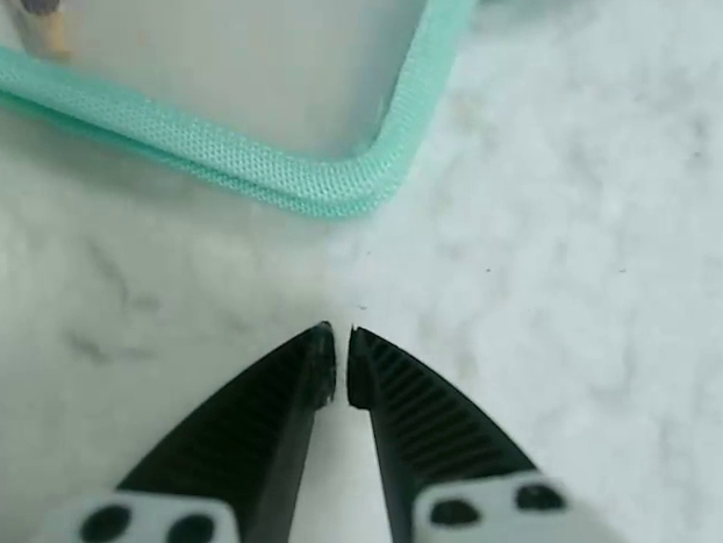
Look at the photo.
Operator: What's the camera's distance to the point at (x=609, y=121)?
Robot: About 6.4 in.
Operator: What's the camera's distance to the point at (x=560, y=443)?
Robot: About 6.0 in.
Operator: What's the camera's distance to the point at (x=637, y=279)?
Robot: About 6.3 in.
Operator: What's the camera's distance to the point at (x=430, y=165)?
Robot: About 6.4 in.
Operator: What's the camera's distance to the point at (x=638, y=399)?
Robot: About 6.1 in.
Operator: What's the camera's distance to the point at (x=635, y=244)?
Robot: About 6.3 in.
